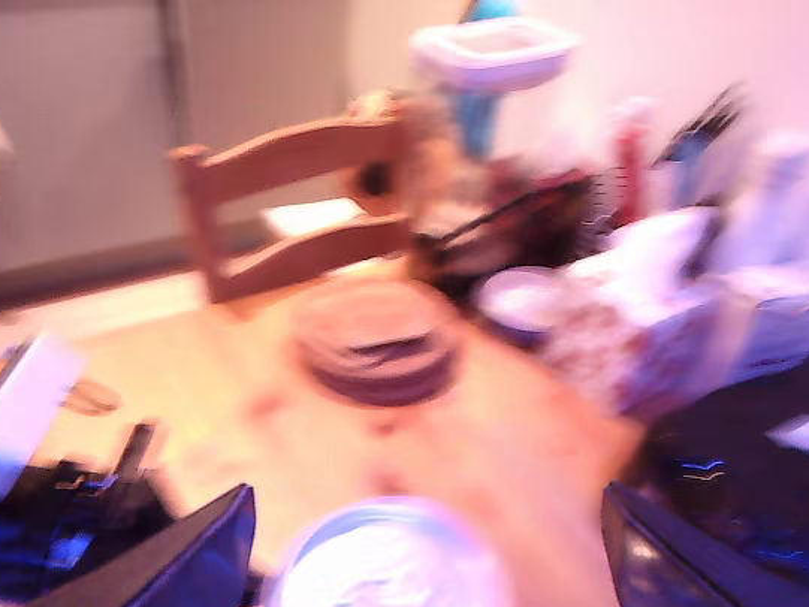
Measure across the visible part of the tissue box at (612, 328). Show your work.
Real span ≈ 15.5 cm
Edges: (559, 308), (697, 362)
Span in the image = √((697 - 559)² + (362 - 308)²) = 148 px
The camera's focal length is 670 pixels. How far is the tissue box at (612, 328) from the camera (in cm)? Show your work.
Distance = focal length × real span / span in the image = 670 × 15.5 / 148 = 70.2 cm
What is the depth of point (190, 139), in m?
1.889
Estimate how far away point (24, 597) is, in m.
0.292
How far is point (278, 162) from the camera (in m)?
0.808
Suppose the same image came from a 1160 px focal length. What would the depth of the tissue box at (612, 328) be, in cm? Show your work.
Distance = focal length × real span / span in the image = 1160 × 15.5 / 148 = 121.5 cm
